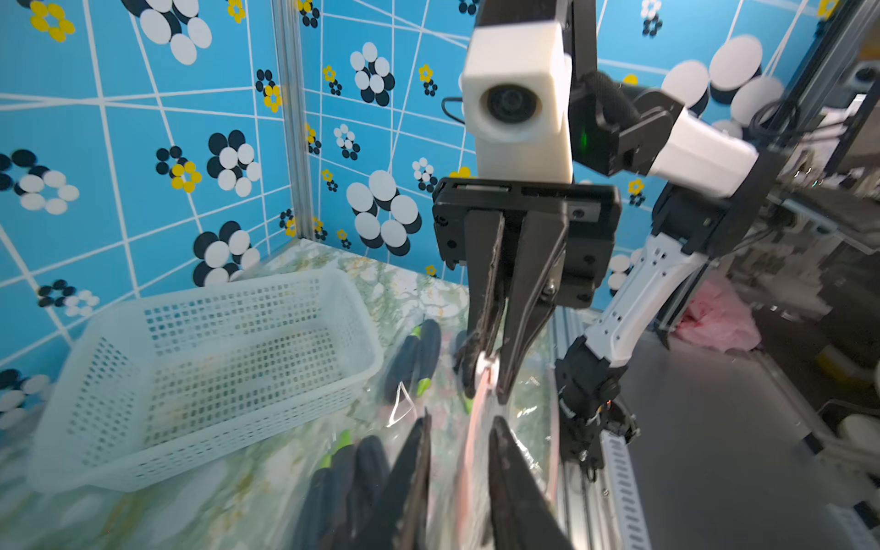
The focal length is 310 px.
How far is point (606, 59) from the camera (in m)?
0.607
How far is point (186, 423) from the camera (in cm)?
44.3
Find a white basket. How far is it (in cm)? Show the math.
Pixel: (197, 371)
Edge pixels: (158, 296), (222, 455)
Size in the image = √((222 − 158)² + (455 − 296)²) = 171 px
Actual size ≈ 25.5 cm
Depth = focal length × actual size ÷ size in the image = 310 × 25.5 ÷ 171 = 46.2 cm
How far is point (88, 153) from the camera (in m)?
0.432
